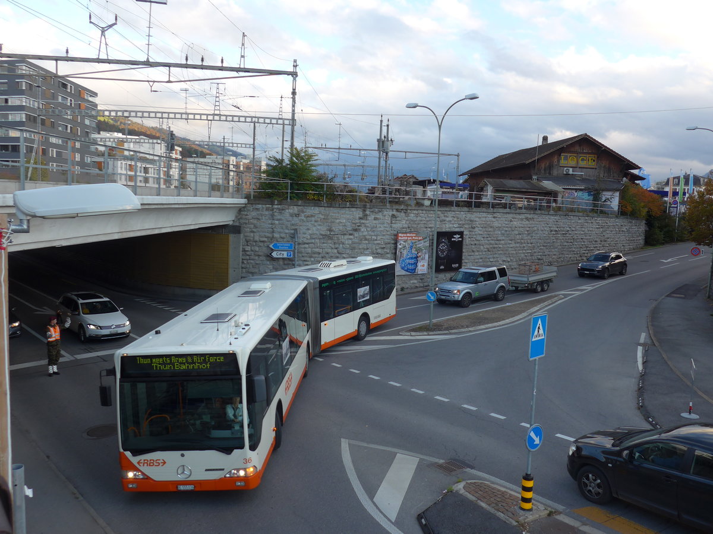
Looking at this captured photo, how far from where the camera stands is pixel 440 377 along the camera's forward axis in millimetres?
14297

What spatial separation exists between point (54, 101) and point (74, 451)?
2690 cm

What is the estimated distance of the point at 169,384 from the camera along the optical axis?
23.9 feet

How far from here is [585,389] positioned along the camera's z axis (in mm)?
13219

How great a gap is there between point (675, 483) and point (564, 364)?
899cm

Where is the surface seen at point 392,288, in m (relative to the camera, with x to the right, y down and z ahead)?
(1.47, 0.86, 20.61)

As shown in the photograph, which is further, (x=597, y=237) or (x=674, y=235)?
(x=674, y=235)

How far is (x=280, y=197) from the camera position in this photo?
2795cm

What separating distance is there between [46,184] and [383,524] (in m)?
10.8

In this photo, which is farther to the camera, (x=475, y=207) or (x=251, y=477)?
(x=475, y=207)

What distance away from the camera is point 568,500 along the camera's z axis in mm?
7793

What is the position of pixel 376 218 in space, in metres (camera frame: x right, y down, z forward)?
(1.17, -2.81, 28.86)

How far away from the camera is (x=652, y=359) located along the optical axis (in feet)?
52.3

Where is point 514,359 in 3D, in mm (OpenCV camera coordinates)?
(5001, 2948, 15977)

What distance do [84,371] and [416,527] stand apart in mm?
11694

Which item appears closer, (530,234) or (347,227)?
(347,227)

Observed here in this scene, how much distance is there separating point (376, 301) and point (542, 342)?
1189 cm

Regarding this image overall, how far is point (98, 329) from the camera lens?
59.0ft

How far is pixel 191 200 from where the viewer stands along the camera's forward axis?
1941cm

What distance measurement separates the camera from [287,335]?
1109 cm

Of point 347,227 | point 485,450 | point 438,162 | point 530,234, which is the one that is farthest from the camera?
point 530,234

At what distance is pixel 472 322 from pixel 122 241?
22447mm

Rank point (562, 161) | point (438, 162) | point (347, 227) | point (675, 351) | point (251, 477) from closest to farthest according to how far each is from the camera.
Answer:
point (251, 477) < point (675, 351) < point (438, 162) < point (347, 227) < point (562, 161)
